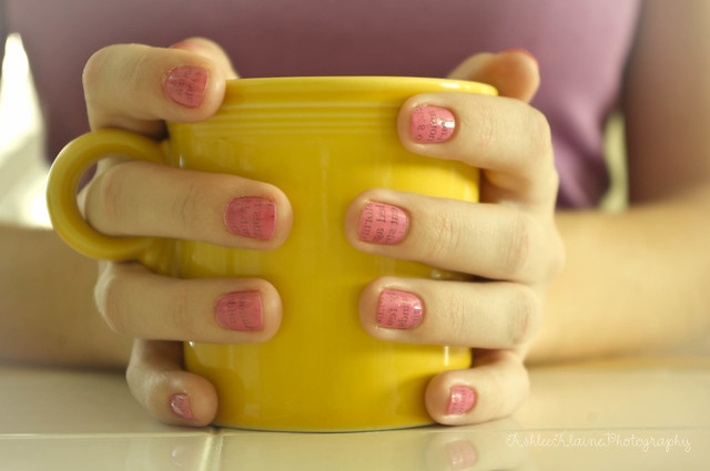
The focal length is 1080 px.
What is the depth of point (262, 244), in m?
0.28
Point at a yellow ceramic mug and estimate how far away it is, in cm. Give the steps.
Location: (314, 254)
Edge pixels: (237, 81), (361, 427)
Span in the image = sqrt((361 - 237)**2 + (427 - 81)**2) = 368 px
Actual span ~ 9.7 cm
Depth = focal length * actual span / span in the image = 1080 * 9.7 / 368 = 28.5 cm
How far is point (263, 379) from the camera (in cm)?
28.8
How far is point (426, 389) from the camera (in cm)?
29.7
